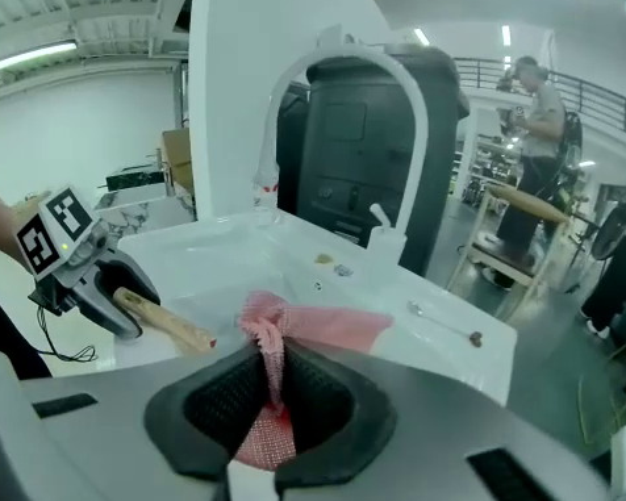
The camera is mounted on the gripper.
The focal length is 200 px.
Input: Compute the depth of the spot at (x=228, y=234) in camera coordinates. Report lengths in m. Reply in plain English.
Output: The spot at (x=228, y=234) sits 0.527 m from the camera.
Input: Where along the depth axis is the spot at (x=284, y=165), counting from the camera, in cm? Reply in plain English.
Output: The estimated depth of the spot at (x=284, y=165) from the camera is 98.5 cm.
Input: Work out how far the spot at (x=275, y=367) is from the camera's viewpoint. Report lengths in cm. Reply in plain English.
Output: The spot at (x=275, y=367) lies at roughly 9.5 cm from the camera.
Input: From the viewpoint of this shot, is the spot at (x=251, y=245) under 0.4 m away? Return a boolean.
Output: false
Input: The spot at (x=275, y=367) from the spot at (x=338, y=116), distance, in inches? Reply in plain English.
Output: A string stretched from the spot at (x=275, y=367) to the spot at (x=338, y=116) would measure 29.3 in.
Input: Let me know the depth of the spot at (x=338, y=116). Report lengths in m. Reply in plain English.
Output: The spot at (x=338, y=116) sits 0.610 m from the camera.
